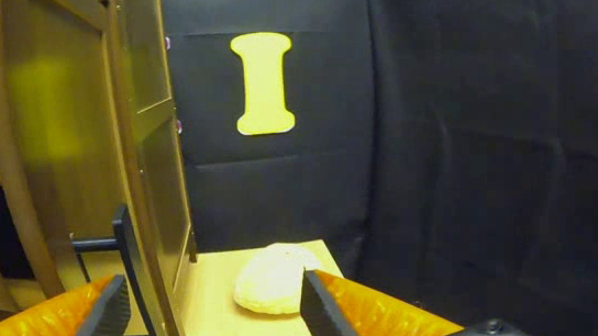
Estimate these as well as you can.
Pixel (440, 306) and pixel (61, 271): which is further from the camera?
Pixel (440, 306).
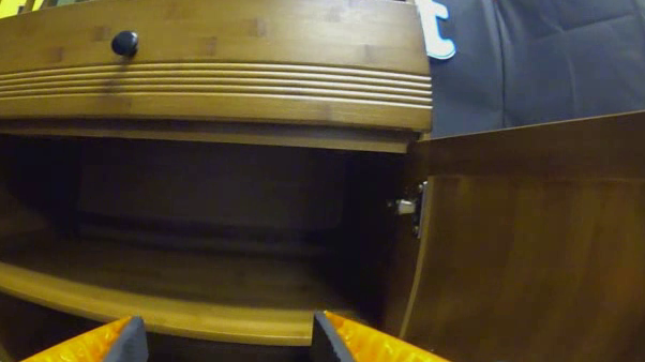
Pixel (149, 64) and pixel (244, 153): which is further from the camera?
Pixel (244, 153).
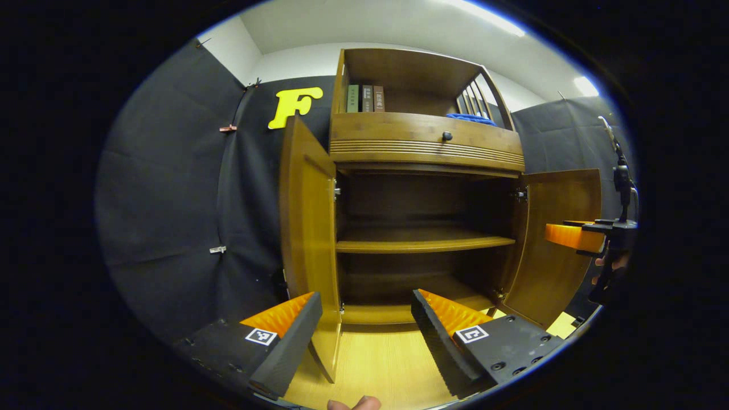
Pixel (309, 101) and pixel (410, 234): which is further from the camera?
Pixel (309, 101).
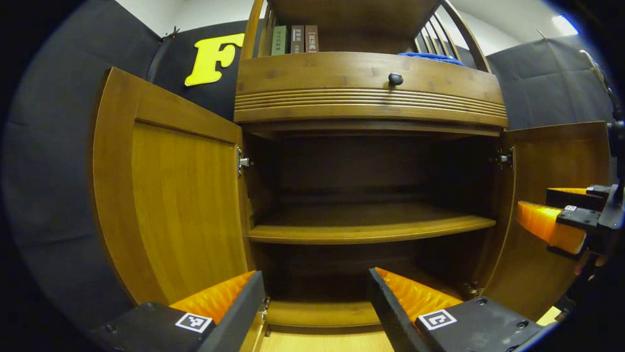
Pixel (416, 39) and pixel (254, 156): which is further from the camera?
Pixel (416, 39).
